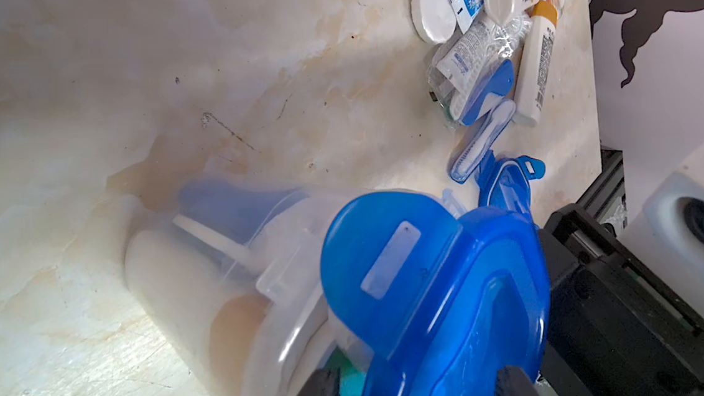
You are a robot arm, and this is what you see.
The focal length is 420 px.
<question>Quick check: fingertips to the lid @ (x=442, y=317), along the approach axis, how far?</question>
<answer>0.7 centimeters</answer>
